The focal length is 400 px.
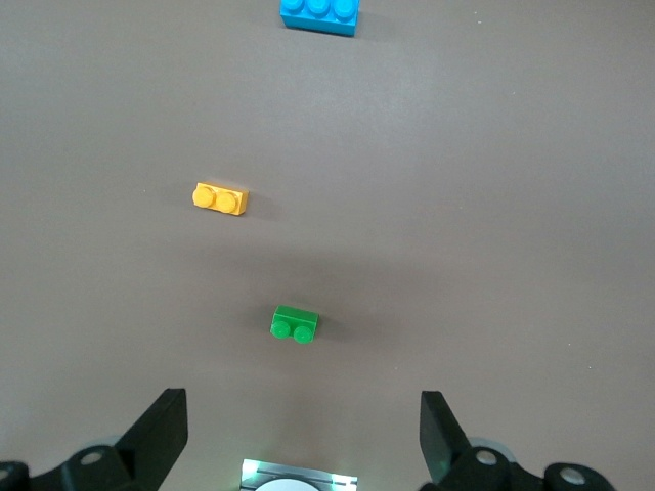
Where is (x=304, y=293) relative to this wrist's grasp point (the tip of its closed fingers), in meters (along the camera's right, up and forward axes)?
(-0.029, -0.003, 0.433)

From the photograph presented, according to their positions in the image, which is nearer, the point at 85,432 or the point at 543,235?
the point at 543,235

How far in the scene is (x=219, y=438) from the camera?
0.655 metres

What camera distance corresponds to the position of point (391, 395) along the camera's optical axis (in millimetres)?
630

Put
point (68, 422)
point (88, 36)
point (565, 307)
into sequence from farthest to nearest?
point (68, 422) → point (565, 307) → point (88, 36)

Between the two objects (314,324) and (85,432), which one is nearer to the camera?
(314,324)

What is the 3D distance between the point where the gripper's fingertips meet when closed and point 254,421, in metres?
0.543

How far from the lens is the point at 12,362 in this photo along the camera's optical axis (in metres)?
0.634

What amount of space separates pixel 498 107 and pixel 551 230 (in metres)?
0.191

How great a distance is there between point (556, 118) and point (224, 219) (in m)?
0.482

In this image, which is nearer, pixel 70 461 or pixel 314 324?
pixel 70 461

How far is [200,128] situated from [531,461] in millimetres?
739

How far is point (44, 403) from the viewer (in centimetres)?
64.9

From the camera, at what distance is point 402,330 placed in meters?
0.607

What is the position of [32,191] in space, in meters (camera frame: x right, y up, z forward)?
(-0.435, 0.085, 0.573)

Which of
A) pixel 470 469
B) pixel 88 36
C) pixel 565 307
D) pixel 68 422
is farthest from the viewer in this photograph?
pixel 68 422

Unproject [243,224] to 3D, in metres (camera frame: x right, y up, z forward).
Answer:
(-0.127, 0.037, 0.577)

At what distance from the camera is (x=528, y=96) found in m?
0.530

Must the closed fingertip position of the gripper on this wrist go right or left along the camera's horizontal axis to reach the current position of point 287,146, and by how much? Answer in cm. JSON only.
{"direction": "left", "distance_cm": 5.0}

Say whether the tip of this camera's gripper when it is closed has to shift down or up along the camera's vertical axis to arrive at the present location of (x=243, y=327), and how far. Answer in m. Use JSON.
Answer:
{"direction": "down", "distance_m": 0.058}

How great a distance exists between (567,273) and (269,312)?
44.7 cm

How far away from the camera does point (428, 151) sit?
54.9cm

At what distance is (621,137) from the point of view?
0.539 meters

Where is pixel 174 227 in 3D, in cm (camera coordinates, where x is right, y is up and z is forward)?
(-22.9, 3.3, 58.1)

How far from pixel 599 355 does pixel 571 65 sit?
0.427 metres

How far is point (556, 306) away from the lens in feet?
1.942

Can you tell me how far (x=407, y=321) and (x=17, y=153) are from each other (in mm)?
617
